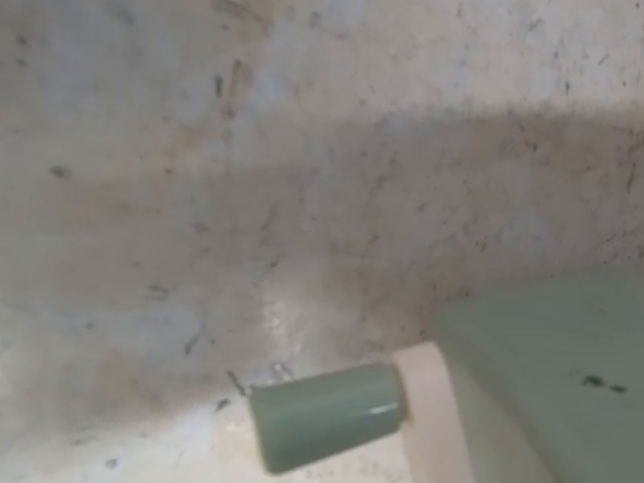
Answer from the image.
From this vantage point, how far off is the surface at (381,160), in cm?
12.5 cm.

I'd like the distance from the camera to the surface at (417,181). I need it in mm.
127 mm.

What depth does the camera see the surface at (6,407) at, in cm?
12.3 cm.

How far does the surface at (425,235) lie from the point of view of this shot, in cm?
13.1 cm.

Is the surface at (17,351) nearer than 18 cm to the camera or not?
Yes.

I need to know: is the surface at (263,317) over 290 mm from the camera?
No.

